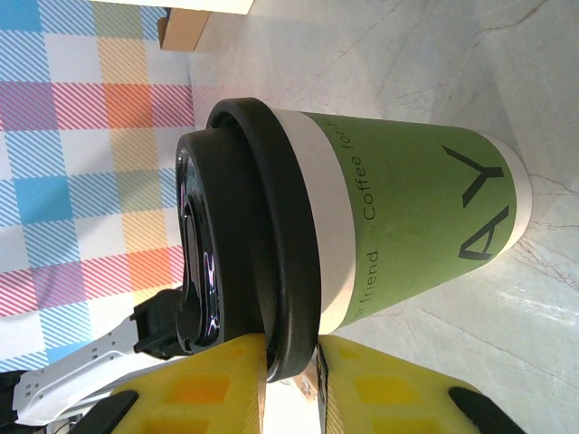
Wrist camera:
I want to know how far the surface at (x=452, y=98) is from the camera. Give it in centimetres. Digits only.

17.0

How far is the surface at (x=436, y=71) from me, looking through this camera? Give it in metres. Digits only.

0.176

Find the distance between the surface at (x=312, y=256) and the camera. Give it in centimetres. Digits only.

8.4

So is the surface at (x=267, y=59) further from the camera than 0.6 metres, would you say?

no

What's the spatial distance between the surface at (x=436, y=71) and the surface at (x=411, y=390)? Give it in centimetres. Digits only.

16.2

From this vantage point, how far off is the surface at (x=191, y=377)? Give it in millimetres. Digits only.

69

